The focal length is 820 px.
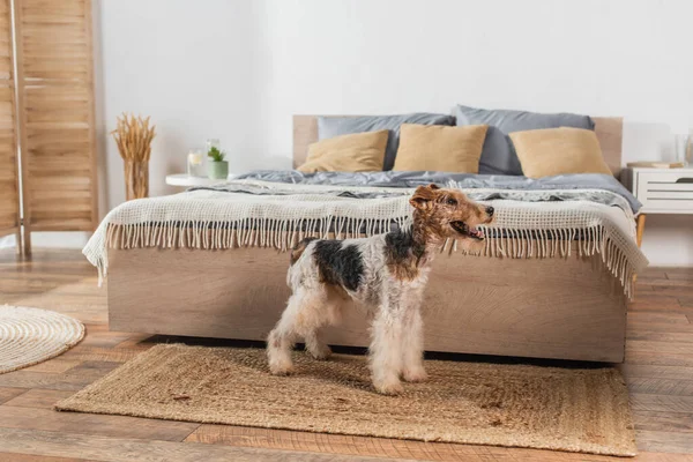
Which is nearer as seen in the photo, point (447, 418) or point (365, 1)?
point (447, 418)

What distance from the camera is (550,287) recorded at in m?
2.65

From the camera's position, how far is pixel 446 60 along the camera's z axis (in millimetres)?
4797

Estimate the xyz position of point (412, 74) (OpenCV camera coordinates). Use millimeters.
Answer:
(392, -923, 4844)

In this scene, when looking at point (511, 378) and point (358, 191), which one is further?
point (358, 191)

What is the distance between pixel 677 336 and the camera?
3.13 metres

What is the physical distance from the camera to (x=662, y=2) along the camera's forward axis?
4555mm

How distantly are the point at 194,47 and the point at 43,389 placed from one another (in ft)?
9.99

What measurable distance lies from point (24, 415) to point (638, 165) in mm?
3479

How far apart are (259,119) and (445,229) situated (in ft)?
9.76

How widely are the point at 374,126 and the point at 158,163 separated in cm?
151

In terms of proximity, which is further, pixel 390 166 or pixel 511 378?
pixel 390 166

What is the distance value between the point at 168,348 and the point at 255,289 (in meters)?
0.38

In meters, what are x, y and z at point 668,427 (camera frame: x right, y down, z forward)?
(0.85, 0.52, 2.18)

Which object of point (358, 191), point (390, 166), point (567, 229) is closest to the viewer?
point (567, 229)

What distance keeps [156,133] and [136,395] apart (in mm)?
3049

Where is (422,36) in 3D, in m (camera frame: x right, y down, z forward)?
(0.44, -1.14, 4.80)

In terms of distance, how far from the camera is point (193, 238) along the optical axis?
2.90 meters

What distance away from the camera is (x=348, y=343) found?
9.29 feet

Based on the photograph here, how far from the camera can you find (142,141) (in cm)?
496

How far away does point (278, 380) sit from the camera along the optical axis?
255 cm

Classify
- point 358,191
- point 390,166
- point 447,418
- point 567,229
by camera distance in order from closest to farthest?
point 447,418
point 567,229
point 358,191
point 390,166

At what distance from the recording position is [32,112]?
196 inches
